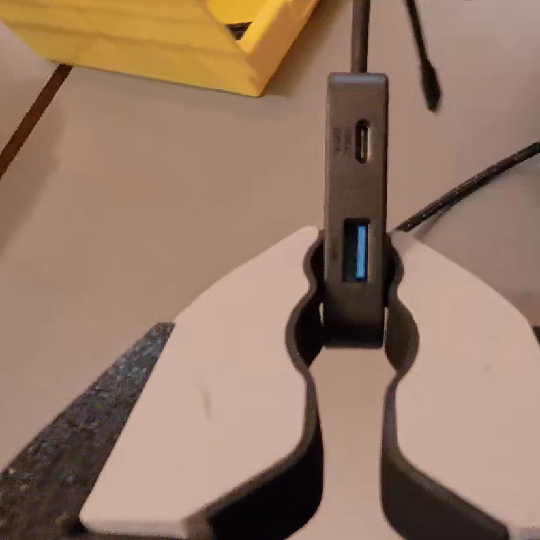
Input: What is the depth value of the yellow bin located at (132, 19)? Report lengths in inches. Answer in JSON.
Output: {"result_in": 16.1}
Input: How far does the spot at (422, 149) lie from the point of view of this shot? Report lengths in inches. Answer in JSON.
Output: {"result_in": 13.7}
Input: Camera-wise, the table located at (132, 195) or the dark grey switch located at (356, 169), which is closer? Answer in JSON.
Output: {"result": "dark grey switch"}
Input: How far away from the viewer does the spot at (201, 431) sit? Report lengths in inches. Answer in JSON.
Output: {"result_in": 3.0}
